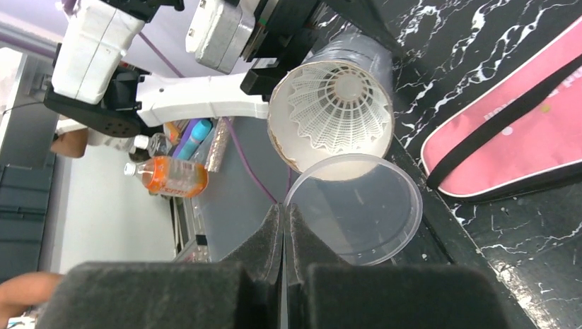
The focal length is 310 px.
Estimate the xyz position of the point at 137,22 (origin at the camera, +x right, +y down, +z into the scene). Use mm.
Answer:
(-152, -140, 300)

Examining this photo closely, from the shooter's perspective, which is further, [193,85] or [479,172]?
[193,85]

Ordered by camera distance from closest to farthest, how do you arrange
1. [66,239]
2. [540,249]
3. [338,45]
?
[338,45] < [540,249] < [66,239]

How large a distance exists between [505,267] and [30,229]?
242.4cm

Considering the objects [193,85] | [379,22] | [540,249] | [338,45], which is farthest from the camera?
[193,85]

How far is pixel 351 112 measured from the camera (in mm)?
180

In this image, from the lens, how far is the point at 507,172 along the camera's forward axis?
0.329 m

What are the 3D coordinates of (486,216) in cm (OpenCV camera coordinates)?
(22.6, 6.0, 35.1)

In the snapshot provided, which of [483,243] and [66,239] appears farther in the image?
[66,239]

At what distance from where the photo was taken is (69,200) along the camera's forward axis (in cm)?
215.6

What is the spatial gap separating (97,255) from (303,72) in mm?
2453

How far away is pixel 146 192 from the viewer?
2.613 m

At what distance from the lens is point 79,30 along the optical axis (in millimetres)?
312

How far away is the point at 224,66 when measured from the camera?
0.199m

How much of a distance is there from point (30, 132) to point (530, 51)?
3.305ft

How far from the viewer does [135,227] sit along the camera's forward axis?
7.795ft

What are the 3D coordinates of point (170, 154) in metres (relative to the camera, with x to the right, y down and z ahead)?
(-0.400, -0.032, 1.014)

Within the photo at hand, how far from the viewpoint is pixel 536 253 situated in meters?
0.311

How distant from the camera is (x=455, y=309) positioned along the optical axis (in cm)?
3.0

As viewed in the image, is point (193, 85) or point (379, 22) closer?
point (379, 22)

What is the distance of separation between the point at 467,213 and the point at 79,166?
8.917 feet

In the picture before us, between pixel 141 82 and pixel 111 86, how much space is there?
0.132ft

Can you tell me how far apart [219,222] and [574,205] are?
2.166 ft
